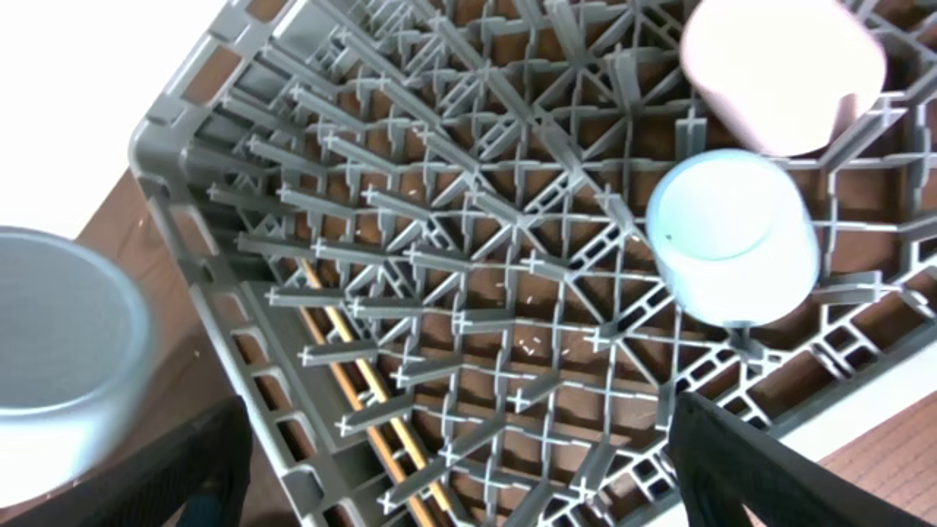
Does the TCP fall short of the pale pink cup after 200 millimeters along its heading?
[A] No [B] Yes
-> A
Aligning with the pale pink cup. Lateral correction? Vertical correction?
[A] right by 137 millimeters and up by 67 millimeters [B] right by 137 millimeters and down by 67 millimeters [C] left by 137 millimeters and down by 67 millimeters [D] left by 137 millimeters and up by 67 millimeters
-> A
